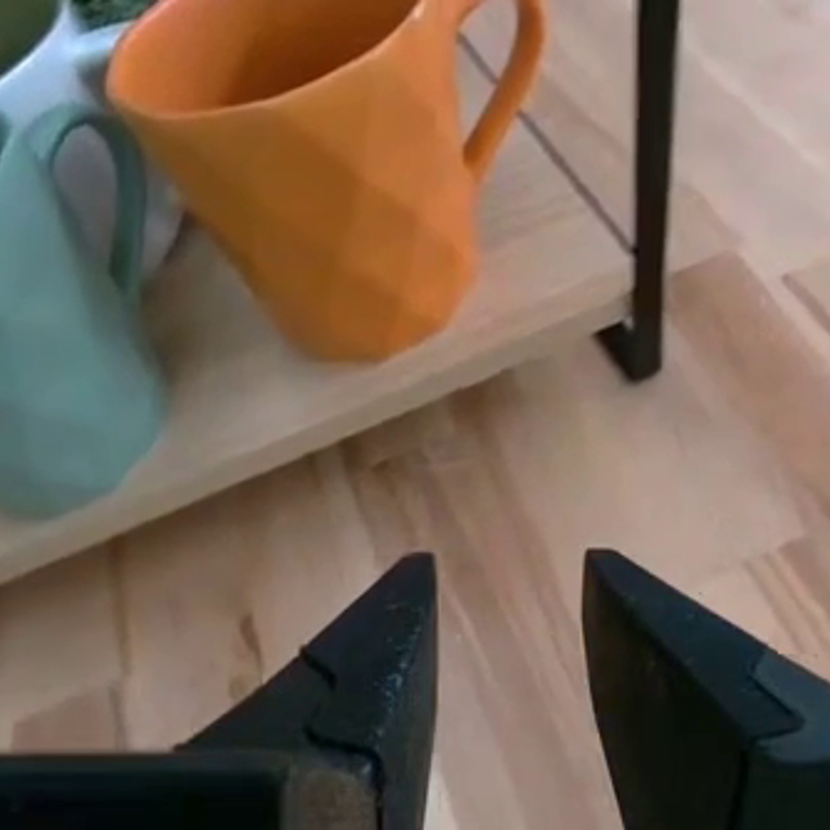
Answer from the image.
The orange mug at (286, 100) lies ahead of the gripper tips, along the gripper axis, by 10 cm.
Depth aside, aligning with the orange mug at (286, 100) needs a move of 4 cm left and 6 cm up.
